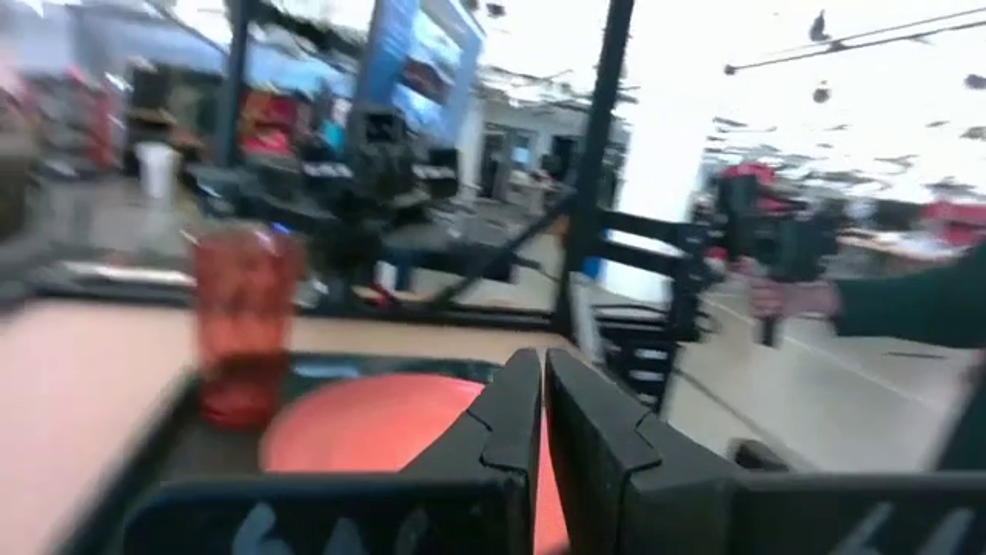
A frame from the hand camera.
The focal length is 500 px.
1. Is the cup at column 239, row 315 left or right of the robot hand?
left
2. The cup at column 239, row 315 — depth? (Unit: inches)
15.7 inches
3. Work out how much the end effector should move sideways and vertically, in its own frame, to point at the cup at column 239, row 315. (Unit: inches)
8.6 inches left / 4.2 inches down
